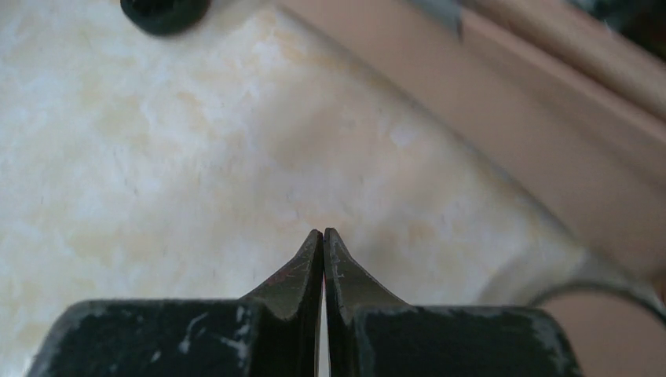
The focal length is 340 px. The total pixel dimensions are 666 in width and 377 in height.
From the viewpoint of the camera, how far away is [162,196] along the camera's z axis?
0.191m

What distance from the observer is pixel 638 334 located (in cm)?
15.9

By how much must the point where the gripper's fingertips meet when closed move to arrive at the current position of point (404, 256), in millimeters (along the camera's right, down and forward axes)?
(41, 14, 28)

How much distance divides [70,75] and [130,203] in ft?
0.315

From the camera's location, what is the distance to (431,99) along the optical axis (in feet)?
0.587

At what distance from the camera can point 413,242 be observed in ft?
0.584

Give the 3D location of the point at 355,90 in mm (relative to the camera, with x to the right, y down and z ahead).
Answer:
(13, -58, 197)

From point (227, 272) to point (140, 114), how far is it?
110mm

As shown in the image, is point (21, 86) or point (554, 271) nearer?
point (554, 271)

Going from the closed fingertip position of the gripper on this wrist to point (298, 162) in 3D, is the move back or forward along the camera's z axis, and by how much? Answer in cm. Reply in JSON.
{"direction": "forward", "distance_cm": 4.1}

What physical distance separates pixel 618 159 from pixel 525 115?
0.133ft

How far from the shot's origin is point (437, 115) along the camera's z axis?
0.623ft

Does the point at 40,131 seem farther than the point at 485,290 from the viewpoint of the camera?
Yes

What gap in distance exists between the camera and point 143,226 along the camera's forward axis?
0.188m

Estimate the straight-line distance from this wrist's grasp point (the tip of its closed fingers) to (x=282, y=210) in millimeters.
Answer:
45

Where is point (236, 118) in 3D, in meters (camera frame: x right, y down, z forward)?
(-0.056, -0.042, 0.198)

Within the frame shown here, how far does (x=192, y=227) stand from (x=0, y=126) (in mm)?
141

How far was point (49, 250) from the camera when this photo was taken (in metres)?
0.189

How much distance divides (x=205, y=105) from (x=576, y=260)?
0.722 feet

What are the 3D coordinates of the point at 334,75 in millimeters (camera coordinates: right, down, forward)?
(1, -68, 200)

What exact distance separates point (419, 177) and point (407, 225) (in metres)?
0.028

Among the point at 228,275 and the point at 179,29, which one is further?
the point at 179,29

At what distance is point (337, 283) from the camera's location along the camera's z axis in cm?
8.7

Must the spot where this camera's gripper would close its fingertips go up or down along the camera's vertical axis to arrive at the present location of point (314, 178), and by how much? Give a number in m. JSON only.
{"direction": "up", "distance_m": 0.027}

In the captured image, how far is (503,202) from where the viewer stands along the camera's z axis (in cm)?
18.0
